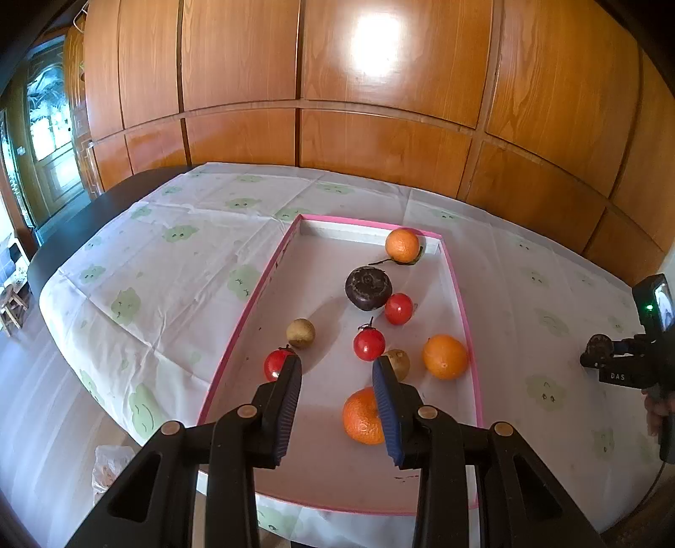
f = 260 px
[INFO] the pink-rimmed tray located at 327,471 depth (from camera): 14.5 centimeters
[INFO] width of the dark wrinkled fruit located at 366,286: 4.4 centimeters
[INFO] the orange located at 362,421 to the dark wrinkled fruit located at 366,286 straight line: 12.7 centimeters
